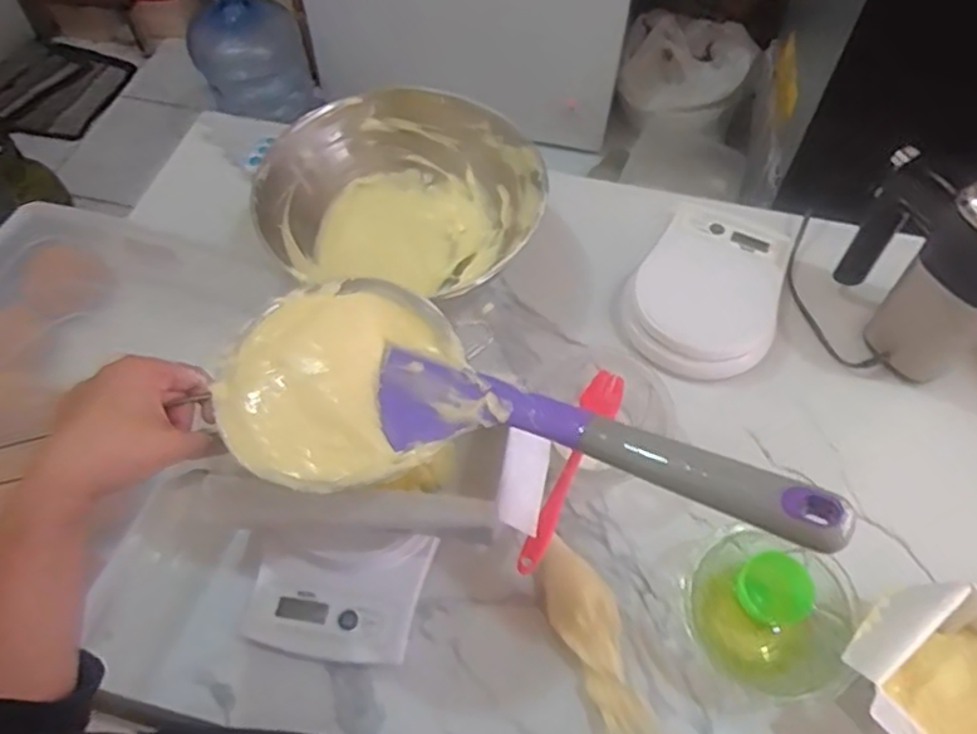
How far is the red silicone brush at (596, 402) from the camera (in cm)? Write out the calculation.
Edge pixels: (616, 373), (518, 570)
Actual size parallel to the image plane ~ 17.1 cm
Size in the image = sqrt((616 - 518)**2 + (570 - 373)**2) = 220 px
Focal length ~ 710 px
Depth = focal length * actual size / size in the image = 710 * 17.1 / 220 = 55.2 cm
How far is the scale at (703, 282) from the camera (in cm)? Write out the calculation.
Edge pixels: (729, 215), (680, 377)
Actual size parallel to the image plane ~ 16.2 cm
Size in the image = sqrt((729 - 680)**2 + (377 - 215)**2) = 169 px
Depth = focal length * actual size / size in the image = 710 * 16.2 / 169 = 68.1 cm
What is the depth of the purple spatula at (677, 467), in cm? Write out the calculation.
Edge pixels: (377, 391), (848, 542)
Actual size parallel to the image plane ~ 26.7 cm
Size in the image = sqrt((848 - 377)**2 + (542 - 391)**2) = 495 px
Depth = focal length * actual size / size in the image = 710 * 26.7 / 495 = 38.3 cm
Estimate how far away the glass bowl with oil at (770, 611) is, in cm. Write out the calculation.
Edge pixels: (684, 608), (857, 608)
Actual size parallel to the image plane ~ 12.5 cm
Size in the image = 857 - 684 = 173 px
Depth = focal length * actual size / size in the image = 710 * 12.5 / 173 = 51.3 cm
